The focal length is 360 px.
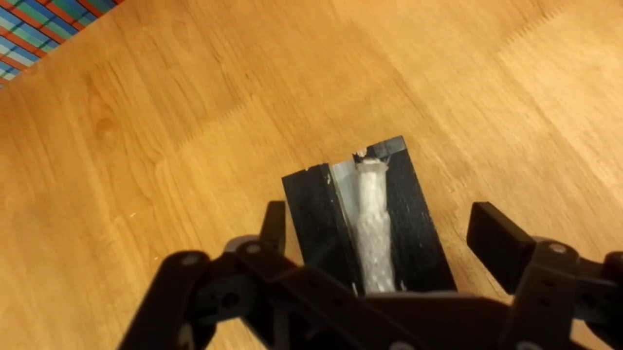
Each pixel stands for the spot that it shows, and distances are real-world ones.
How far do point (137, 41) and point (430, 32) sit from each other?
240 millimetres

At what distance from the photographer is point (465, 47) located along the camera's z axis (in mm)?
245

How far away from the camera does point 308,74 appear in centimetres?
26.7

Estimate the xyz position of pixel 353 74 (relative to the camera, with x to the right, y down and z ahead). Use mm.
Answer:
(30, -75, 260)

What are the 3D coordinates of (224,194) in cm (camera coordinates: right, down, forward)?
(-6.6, 1.3, 26.6)

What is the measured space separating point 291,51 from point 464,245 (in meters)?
0.185

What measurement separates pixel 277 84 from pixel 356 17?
0.253 feet

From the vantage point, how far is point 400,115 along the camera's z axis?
247 millimetres

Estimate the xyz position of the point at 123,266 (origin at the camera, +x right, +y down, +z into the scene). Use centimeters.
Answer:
(-14.5, 6.9, 27.4)

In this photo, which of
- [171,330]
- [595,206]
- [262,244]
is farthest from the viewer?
[595,206]

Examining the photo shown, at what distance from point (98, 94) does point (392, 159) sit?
0.875 ft

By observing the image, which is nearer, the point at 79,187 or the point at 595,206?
the point at 595,206

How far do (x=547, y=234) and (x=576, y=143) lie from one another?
60 mm

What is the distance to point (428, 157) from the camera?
23.8cm

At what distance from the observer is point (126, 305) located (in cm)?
26.8

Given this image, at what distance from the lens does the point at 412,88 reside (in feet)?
0.815

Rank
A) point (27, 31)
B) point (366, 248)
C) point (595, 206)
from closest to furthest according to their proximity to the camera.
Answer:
1. point (366, 248)
2. point (595, 206)
3. point (27, 31)

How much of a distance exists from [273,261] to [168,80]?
0.237 m

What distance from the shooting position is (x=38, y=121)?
0.316m

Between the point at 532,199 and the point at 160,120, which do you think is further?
the point at 160,120

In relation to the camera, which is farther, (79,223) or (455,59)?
(79,223)

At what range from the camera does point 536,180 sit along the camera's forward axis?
8.73 inches

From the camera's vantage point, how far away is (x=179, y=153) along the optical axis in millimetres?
280
